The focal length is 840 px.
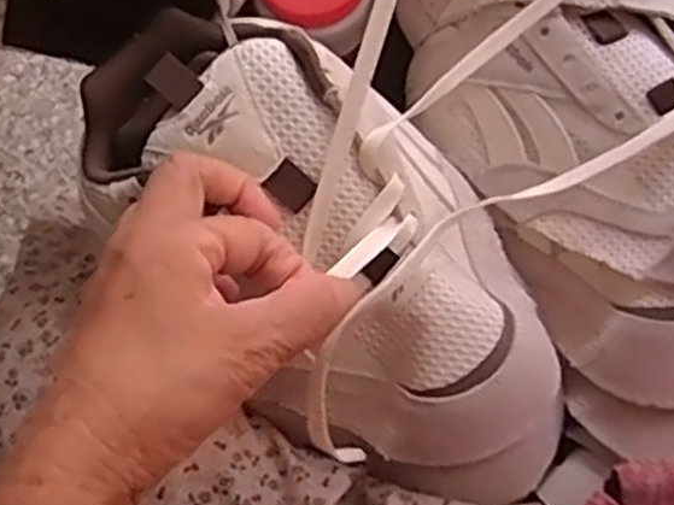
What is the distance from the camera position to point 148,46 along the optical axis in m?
0.36

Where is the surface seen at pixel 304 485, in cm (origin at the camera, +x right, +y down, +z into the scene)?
(-1.4, 10.2, 36.9)

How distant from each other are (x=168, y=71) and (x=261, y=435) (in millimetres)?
170

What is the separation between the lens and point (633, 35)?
394 millimetres

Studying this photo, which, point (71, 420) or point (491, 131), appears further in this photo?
point (491, 131)

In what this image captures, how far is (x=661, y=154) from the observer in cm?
37.1

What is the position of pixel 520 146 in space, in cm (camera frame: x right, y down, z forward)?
(8.4, -4.9, 38.9)

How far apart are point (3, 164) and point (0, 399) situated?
1.675 feet

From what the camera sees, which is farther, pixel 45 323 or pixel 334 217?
pixel 45 323

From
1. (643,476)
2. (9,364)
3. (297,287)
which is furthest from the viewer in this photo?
(9,364)

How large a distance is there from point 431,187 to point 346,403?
0.335 ft

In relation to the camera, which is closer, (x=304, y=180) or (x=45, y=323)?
(x=304, y=180)

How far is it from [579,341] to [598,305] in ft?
0.06

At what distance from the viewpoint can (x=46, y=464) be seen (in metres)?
0.23

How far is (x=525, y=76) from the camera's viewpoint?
38.8 centimetres

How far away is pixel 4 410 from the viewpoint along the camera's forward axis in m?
0.38

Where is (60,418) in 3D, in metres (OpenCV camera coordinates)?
(-0.078, 0.047, 0.237)

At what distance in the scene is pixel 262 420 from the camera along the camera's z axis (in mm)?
399

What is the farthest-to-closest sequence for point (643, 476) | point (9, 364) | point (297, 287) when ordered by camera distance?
1. point (9, 364)
2. point (643, 476)
3. point (297, 287)

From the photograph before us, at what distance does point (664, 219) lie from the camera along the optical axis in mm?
356

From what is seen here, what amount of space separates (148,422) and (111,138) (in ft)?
0.54

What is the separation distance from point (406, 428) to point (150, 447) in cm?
13.9

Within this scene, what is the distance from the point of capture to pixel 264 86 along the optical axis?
34.0 cm
